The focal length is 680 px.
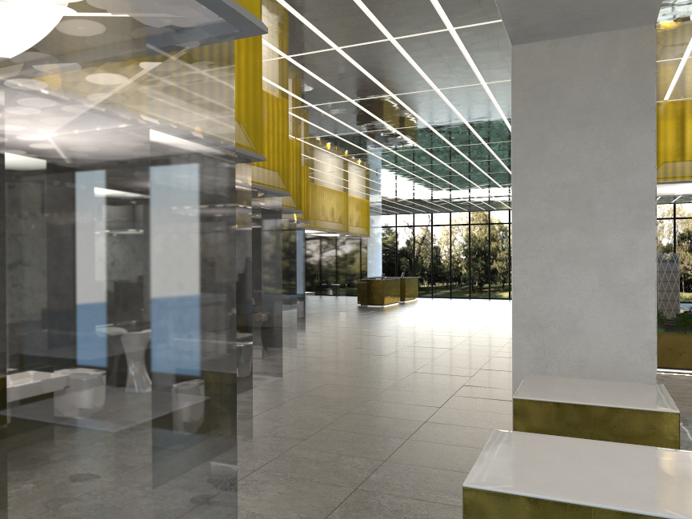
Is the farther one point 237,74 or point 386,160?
point 386,160

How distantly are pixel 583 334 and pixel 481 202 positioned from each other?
33241 mm

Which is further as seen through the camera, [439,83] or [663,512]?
[439,83]

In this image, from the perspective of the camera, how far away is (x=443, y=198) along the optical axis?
129ft

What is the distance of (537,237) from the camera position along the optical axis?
9981mm

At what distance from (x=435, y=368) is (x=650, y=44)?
888cm

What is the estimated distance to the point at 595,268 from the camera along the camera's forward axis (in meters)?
9.78

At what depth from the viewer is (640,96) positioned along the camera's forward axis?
965 cm

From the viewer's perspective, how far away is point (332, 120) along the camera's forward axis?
17.0 m

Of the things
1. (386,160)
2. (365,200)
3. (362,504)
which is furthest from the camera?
(365,200)

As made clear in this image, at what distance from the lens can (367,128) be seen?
1828 cm

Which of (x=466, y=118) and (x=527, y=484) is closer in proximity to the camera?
(x=527, y=484)

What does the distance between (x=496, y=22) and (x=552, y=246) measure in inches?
134

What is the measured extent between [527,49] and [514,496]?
735 centimetres

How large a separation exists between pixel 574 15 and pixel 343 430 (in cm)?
610

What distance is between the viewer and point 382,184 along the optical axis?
31.6 meters

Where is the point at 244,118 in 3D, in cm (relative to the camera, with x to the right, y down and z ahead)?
(-132, -186, 900)

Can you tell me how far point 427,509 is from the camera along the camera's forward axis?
7.09 m

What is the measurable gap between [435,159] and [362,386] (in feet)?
40.4

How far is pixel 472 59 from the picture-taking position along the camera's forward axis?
12570 mm

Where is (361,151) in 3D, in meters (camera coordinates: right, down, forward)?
(0.41, -3.35, 22.01)

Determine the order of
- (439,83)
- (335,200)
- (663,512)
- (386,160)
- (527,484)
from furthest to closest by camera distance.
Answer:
(335,200), (386,160), (439,83), (527,484), (663,512)

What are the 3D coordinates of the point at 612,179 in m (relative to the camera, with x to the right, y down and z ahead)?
(3.26, -1.01, 9.73)
